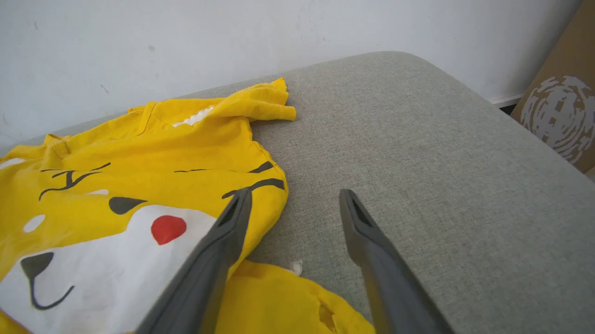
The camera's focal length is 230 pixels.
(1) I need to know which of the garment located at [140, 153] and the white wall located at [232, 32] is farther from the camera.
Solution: The white wall
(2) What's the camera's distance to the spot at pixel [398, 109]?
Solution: 25.1 centimetres
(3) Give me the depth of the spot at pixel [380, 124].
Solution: 23.5 centimetres
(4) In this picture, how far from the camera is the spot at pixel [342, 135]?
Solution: 22.7 centimetres
